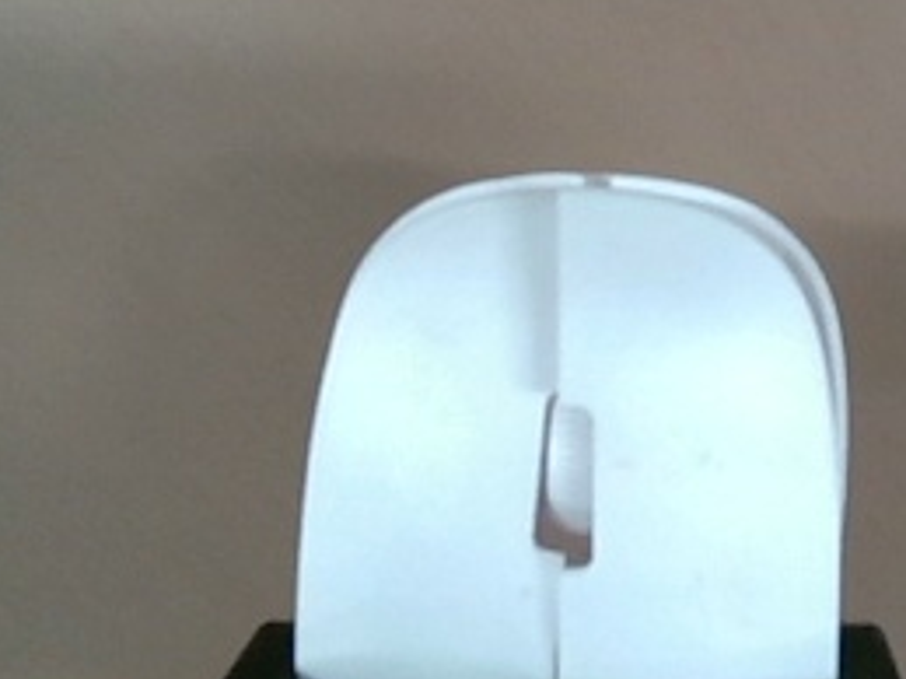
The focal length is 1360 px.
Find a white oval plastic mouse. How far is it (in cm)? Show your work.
Pixel: (578, 442)
Endpoints: (299, 614), (837, 614)
Apparent size = 837 − 299 = 538 px
True size ≈ 5.3 cm
Depth = focal length × true size ÷ apparent size = 1360 × 5.3 ÷ 538 = 13.4 cm
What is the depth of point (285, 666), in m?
0.148
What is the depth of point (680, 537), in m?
0.131
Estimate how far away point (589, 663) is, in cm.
13.2
